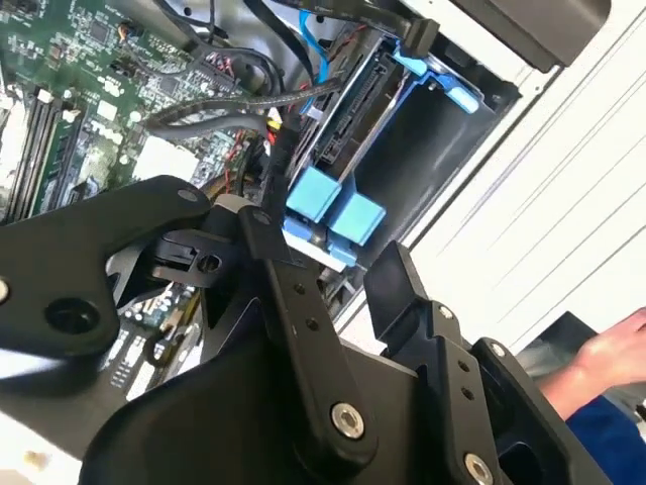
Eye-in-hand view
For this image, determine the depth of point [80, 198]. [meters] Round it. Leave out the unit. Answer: 0.37
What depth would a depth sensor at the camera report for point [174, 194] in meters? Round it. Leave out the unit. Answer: 0.10
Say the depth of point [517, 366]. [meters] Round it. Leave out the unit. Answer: 0.11
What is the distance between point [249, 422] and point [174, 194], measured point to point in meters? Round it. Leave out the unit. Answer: 0.06
